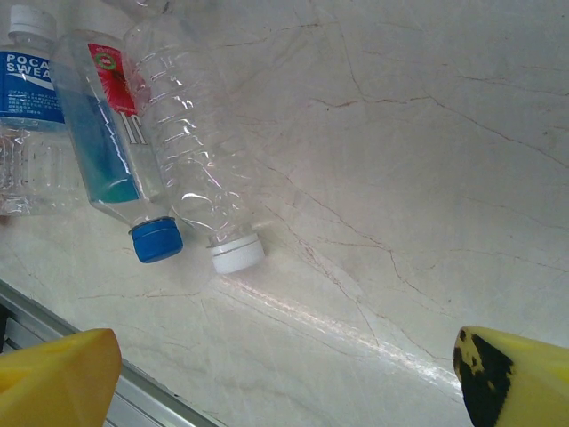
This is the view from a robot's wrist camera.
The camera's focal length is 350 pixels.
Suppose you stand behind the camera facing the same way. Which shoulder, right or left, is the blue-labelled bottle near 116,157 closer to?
Left
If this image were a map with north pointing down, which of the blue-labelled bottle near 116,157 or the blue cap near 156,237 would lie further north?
The blue cap
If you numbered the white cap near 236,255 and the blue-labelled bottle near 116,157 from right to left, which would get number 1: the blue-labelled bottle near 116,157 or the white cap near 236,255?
The white cap
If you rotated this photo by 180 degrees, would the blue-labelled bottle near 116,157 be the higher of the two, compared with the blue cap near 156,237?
No
